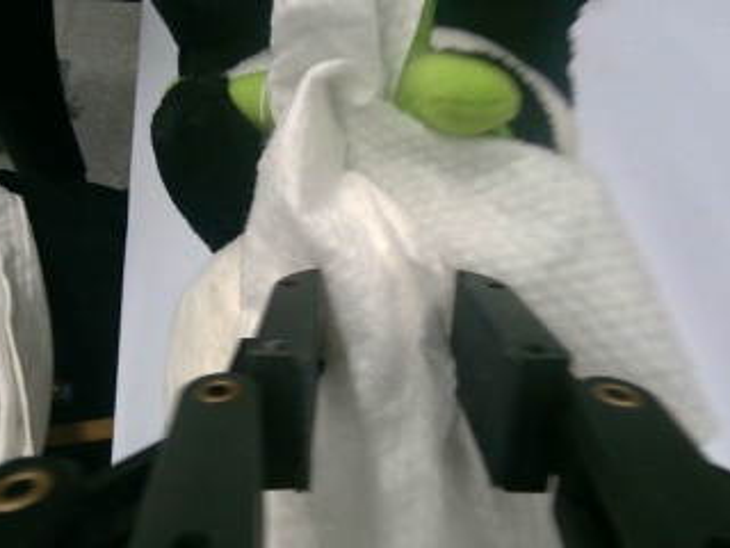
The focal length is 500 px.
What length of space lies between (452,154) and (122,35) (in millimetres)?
1726

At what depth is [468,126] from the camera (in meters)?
0.106

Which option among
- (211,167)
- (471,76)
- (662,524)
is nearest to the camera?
(662,524)

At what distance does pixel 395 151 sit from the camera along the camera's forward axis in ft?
0.376

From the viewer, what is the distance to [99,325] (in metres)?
0.314

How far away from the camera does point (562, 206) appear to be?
102 mm

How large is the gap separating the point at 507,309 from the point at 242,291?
2.53 inches

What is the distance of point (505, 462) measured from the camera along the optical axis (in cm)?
7.6

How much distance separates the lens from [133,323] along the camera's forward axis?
21.8 cm

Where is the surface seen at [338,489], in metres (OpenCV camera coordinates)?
(-0.005, 0.041, 0.094)

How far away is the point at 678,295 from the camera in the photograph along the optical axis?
231 millimetres

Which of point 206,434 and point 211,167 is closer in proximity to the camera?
point 206,434

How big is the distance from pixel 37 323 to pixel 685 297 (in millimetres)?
345

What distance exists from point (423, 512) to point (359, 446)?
0.016 m

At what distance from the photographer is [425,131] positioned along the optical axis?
0.112 m

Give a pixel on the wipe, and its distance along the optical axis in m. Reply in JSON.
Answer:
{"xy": [448, 215], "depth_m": 0.110}

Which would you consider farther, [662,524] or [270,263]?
[270,263]

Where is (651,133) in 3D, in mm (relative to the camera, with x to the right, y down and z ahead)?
(158, -77, 281)
